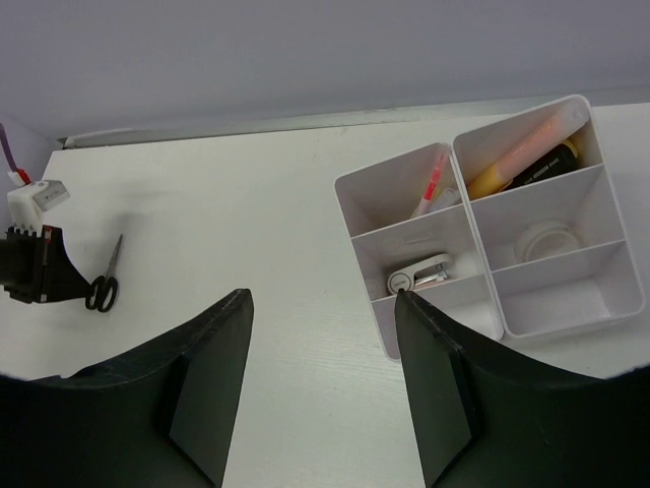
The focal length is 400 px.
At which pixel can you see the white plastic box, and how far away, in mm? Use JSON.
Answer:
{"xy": [564, 295], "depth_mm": 354}

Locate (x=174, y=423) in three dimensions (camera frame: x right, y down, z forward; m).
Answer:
(-0.028, 0.034, 0.075)

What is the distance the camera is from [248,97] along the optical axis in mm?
557

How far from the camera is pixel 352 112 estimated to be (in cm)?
52.9

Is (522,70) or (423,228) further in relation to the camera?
(522,70)

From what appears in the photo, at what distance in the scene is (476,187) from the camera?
0.344 metres

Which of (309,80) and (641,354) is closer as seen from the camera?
(641,354)

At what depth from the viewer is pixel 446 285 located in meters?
0.318

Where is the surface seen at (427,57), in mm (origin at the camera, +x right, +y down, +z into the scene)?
(113, -198, 426)

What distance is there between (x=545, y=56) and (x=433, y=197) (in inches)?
8.12

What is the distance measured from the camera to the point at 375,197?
35.7 cm

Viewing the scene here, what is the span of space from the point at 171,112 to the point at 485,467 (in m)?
0.668

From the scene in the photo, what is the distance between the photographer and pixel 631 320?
0.332 meters

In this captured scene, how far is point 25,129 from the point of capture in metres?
0.754

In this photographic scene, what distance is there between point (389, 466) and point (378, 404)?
54 mm

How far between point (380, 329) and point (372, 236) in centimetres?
7.7

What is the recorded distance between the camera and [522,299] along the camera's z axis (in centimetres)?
36.5

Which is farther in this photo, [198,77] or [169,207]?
[169,207]
